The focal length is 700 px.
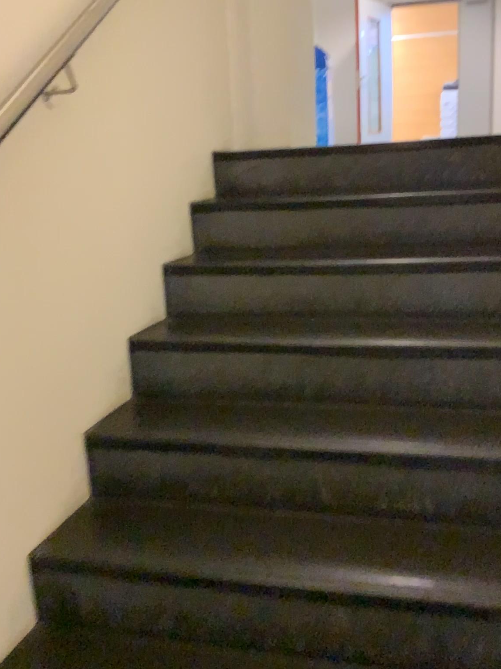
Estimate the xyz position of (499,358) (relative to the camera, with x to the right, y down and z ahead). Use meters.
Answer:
(0.60, 0.06, 1.66)

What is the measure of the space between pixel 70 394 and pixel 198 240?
83cm

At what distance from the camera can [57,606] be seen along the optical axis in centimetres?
148

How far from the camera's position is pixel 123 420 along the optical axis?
1.81 metres

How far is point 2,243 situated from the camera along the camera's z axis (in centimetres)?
140

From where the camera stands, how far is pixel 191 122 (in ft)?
7.96

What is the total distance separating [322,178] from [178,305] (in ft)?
2.42

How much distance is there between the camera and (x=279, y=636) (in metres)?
1.34

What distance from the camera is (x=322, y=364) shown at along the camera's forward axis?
1780 millimetres

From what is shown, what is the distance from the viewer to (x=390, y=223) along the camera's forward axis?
2.15 meters

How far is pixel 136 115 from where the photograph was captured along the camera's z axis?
198 centimetres

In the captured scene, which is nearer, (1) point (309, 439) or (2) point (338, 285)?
(1) point (309, 439)

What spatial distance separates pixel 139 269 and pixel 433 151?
3.57ft

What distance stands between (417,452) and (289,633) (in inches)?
18.0

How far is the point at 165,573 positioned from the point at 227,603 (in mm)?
141

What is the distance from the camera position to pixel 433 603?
1.28 m

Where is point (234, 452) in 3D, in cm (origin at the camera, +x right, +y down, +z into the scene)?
(-4, 27, 161)

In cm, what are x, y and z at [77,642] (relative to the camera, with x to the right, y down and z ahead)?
(-36, 64, 146)

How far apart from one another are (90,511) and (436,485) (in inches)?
31.8

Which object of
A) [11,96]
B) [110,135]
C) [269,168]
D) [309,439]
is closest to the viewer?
[11,96]

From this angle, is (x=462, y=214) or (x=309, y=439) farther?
(x=462, y=214)

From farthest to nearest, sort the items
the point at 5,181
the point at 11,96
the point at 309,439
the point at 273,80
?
the point at 273,80
the point at 309,439
the point at 5,181
the point at 11,96

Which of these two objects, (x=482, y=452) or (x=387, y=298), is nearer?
(x=482, y=452)
